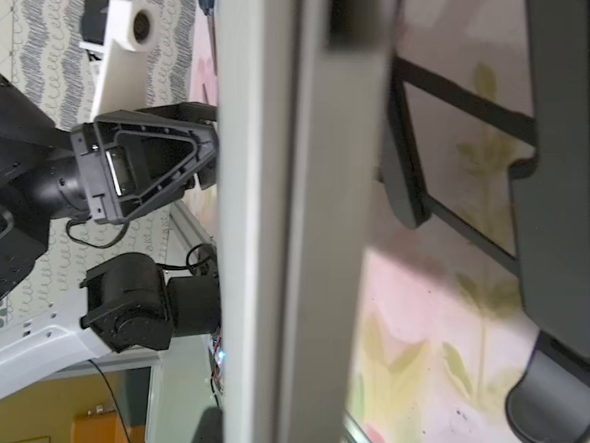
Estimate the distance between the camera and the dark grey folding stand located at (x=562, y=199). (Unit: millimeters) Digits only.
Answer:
138
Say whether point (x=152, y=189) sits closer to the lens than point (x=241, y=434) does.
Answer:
No
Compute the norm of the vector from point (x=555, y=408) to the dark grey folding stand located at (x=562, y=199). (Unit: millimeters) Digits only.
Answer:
112
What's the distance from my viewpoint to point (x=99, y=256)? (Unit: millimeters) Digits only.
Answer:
775
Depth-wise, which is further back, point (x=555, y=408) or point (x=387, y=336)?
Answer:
point (x=387, y=336)
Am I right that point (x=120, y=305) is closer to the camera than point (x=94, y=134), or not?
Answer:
No
